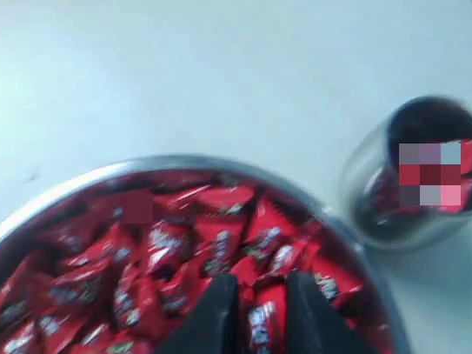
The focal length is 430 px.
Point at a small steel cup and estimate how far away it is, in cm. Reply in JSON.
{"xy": [388, 225], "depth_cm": 23.4}
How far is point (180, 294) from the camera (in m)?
0.227
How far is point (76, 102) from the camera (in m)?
0.280
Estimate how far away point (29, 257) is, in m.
0.210
